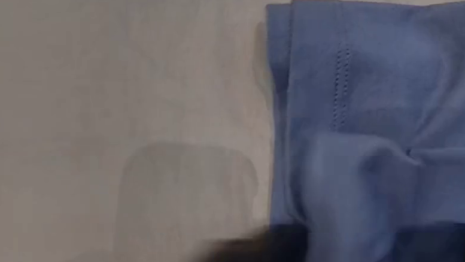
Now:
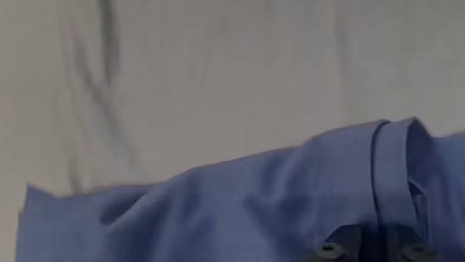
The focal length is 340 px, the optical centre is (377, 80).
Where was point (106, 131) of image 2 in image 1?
out of view
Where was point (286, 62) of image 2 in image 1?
out of view
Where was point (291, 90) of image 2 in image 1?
out of view
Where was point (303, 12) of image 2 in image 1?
out of view
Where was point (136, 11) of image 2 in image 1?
out of view
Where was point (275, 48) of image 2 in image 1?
out of view
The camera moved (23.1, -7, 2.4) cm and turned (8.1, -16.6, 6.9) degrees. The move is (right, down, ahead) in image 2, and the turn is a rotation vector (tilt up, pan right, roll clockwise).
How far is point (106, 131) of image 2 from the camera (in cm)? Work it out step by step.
In image 1: out of view, so can't triangulate
Depth ≈ 15.9 cm
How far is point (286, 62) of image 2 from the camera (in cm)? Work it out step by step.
In image 1: out of view, so can't triangulate
Depth ≈ 18.4 cm
